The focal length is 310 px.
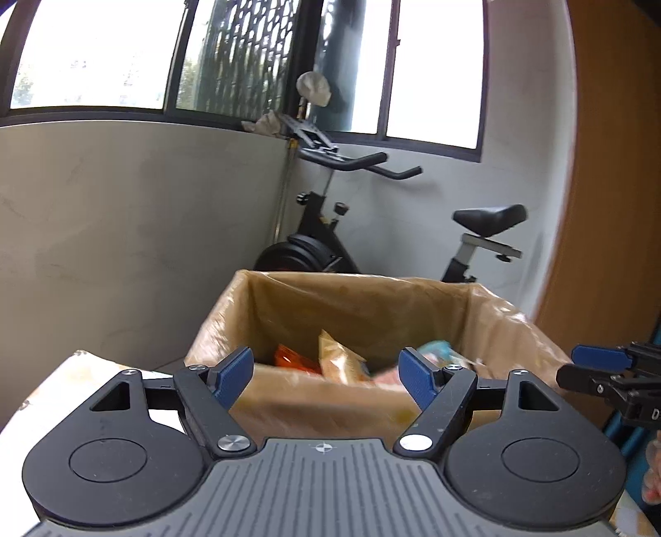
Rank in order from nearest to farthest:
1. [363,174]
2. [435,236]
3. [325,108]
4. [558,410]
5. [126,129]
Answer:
[558,410]
[126,129]
[435,236]
[363,174]
[325,108]

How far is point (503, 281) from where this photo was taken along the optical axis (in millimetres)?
1061

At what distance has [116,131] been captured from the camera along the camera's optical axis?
0.736 meters

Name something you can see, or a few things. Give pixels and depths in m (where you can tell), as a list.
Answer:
- exercise bike (331, 231): 1.153 m
- cardboard box (289, 397): 0.163 m
- wooden panel (612, 207)

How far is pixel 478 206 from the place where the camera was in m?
1.071

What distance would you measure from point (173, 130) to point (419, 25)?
1277 mm

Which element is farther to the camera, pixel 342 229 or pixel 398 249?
pixel 342 229

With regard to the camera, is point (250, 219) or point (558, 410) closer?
point (558, 410)

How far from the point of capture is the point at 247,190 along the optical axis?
1.319 meters

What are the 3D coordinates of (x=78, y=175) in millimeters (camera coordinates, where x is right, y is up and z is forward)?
(-771, 318, 672)

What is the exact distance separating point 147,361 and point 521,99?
1.835 meters

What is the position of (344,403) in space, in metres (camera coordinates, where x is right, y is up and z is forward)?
(0.009, -0.070, 0.164)

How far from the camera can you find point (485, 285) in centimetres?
110.8

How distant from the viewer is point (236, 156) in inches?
47.53

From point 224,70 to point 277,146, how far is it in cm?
50.9

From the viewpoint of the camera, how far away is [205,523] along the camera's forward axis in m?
0.036

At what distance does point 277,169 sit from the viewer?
1.433 meters

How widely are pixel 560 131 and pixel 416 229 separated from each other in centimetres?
73.6
